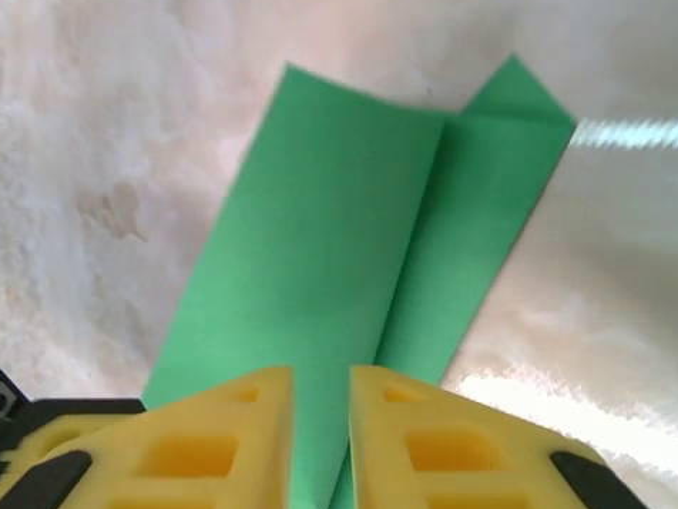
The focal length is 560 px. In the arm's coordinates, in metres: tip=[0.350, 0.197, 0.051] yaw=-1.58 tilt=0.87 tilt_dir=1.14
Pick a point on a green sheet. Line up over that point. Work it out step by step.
Green sheet: pixel (373, 216)
Where the gripper would land: (469, 321)
Offset right in the picture ~ -0.009 m
Offset up in the picture ~ 0.025 m
Picture right, in the arm's axes = (cos(yaw), sin(yaw)) = (cos(-1.58), sin(-1.58)) = (-0.009, -1.000)
Picture up, in the arm's axes = (-sin(yaw), cos(yaw)) = (1.000, -0.009)
Move = offset right * picture right + offset up * picture up = -0.009 * (-0.009, -1.000) + 0.025 * (1.000, -0.009) = (0.025, 0.009) m
New position = tip + move = (0.350, 0.197) + (0.025, 0.009) = (0.375, 0.206) m
Distance to move = sqrt(0.025**2 + 0.009**2) = 0.027 m
Lined up already (within 0.02 m)? 0.027 >= 0.02, so no
